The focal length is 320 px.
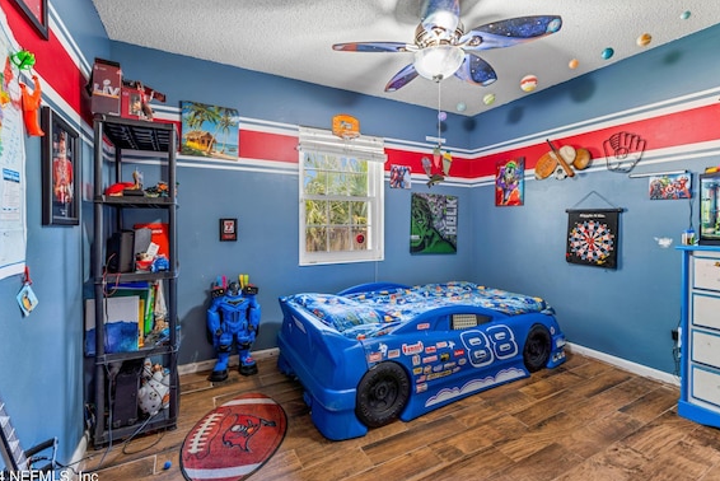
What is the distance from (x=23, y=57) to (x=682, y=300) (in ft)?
11.9

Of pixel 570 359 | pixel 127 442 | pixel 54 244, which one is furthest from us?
pixel 570 359

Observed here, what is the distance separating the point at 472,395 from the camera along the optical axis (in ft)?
8.13

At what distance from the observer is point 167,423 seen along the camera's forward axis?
2.06 meters

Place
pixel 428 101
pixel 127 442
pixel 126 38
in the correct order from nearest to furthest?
pixel 127 442
pixel 126 38
pixel 428 101

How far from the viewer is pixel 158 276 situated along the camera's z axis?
1.95 metres

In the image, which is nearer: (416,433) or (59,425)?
(59,425)

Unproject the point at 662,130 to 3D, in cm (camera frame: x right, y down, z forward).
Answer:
(253, -93, 263)

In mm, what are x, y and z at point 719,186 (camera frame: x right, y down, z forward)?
(2377, -361, 2089)

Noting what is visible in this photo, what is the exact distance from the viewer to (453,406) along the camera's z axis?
2.35m

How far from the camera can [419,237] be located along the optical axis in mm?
4039

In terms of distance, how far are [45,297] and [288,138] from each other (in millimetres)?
2348

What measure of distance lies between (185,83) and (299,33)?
116 cm

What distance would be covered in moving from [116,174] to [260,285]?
1.48 metres

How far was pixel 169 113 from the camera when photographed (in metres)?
2.82

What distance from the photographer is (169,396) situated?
2.09 metres

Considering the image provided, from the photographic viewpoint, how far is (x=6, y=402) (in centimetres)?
109

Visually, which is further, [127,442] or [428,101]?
[428,101]

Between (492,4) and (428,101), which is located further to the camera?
(428,101)

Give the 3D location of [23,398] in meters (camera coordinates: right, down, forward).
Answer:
(-1.20, 0.56, 1.20)

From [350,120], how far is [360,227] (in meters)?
1.20

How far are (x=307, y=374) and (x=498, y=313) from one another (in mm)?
1593

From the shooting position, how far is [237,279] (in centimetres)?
308
